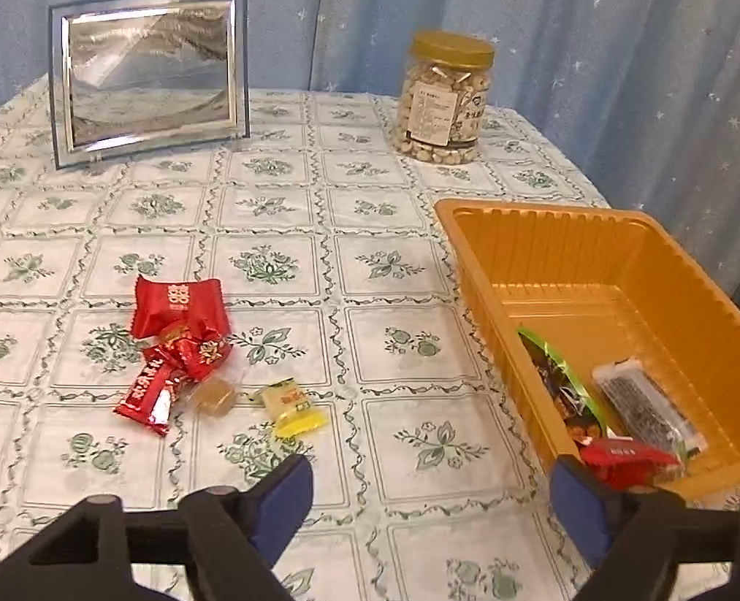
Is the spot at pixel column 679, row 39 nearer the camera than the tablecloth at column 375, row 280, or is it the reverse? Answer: tablecloth at column 375, row 280
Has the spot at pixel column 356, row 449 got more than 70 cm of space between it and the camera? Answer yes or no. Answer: no
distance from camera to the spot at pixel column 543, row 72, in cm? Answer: 88.9
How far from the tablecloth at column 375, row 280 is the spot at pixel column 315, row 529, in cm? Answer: 21.5
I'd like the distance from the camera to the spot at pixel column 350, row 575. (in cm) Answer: 24.1
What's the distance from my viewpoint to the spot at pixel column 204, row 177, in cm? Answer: 52.2
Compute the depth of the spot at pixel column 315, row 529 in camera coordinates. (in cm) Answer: 25.9
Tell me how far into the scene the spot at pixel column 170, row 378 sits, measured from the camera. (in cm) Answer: 30.1
